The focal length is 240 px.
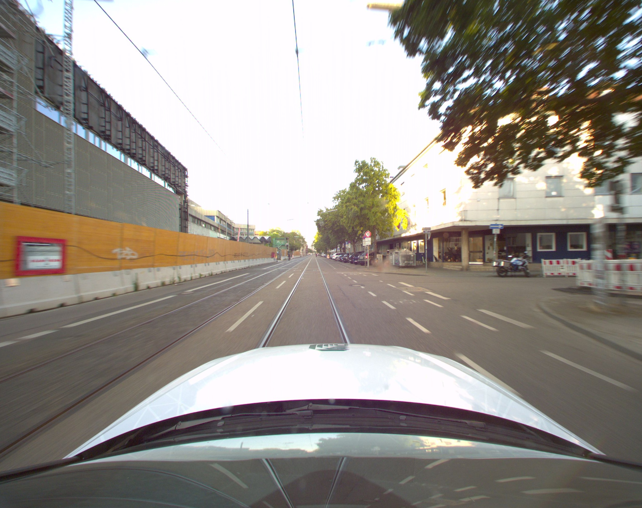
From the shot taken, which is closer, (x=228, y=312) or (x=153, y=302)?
(x=228, y=312)

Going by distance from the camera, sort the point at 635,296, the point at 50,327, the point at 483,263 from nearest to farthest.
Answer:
the point at 50,327
the point at 635,296
the point at 483,263

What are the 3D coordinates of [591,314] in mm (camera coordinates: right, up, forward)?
(5923, -1351, 5346)

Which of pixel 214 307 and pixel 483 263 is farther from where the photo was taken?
pixel 483 263

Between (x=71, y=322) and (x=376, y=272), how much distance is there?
55.3ft

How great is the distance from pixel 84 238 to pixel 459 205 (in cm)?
2127

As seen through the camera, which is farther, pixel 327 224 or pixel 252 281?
pixel 327 224

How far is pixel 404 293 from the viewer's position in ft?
29.7

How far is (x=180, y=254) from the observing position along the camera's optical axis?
14629 mm

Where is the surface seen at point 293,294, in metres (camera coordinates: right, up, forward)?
(-1.21, -1.56, 9.16)

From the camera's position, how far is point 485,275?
15439 millimetres

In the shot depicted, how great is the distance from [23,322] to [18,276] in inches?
67.9

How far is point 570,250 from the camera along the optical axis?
1718 centimetres

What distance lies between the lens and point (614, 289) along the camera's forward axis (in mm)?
8819

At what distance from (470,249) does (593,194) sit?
8413mm

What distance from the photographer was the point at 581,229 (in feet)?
56.1

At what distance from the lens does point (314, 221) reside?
130 feet

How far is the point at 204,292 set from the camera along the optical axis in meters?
9.96

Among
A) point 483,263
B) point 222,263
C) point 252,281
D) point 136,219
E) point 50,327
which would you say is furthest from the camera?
point 136,219

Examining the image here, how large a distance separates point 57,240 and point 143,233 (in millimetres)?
3983

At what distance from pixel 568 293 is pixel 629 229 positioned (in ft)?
49.9

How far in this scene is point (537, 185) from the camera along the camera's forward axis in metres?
17.3

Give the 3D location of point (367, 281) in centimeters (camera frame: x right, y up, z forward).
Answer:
(225, -151, 1276)
